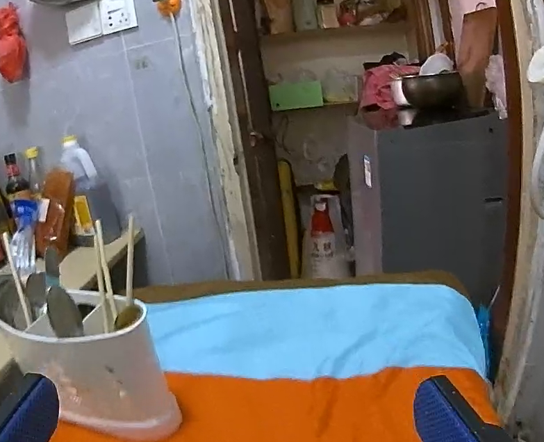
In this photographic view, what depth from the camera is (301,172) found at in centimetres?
211.5

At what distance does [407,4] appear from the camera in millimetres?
1916

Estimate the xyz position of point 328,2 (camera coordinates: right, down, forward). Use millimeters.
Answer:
(310, -1119, 1978)

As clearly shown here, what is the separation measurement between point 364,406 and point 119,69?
835 millimetres

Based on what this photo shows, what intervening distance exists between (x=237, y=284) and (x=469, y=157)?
962 mm

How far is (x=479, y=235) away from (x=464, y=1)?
96.2cm

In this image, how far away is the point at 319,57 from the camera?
2.105 m

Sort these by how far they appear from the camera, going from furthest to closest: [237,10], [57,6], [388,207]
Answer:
[237,10] > [388,207] > [57,6]

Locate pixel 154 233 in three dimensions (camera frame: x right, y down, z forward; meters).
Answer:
(-0.279, 0.027, 0.992)

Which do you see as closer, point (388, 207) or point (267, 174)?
point (388, 207)

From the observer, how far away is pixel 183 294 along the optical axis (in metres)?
0.602

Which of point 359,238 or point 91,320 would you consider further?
point 359,238

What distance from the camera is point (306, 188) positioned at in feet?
6.899

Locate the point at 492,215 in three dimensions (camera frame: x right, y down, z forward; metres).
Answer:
(0.729, -0.030, 1.276)

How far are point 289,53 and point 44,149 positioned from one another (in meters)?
1.504

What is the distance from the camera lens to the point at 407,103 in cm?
151.3

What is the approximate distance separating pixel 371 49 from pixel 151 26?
4.966 feet

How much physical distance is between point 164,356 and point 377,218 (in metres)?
1.009

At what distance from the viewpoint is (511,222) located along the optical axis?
99.8 centimetres

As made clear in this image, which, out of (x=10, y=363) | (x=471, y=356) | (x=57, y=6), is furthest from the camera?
(x=57, y=6)

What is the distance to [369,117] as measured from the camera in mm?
1572

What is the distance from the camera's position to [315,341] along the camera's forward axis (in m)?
0.476
